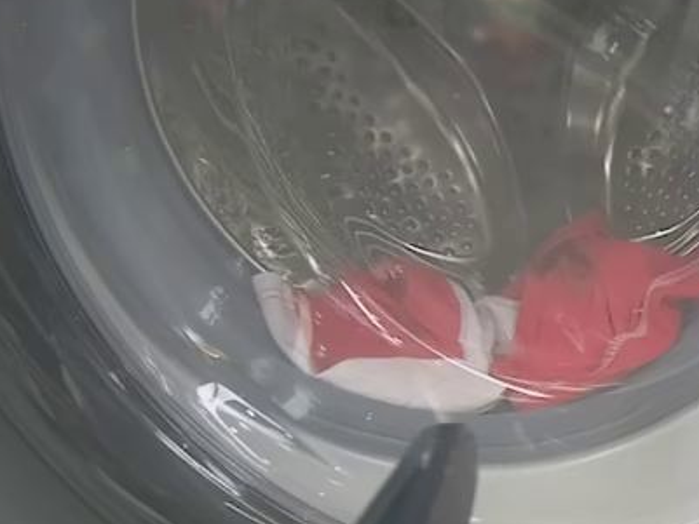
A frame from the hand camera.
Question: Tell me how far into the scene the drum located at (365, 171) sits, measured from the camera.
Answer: Roughly 0.422 metres

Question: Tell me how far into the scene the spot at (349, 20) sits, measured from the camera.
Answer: Roughly 0.389 metres

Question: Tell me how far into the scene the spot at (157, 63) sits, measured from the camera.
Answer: Roughly 0.396 metres

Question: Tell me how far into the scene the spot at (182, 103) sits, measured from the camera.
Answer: Roughly 0.407 metres

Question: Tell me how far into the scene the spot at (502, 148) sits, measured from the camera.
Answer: Roughly 0.399 metres

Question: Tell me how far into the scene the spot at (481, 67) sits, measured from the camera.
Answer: Roughly 0.381 metres

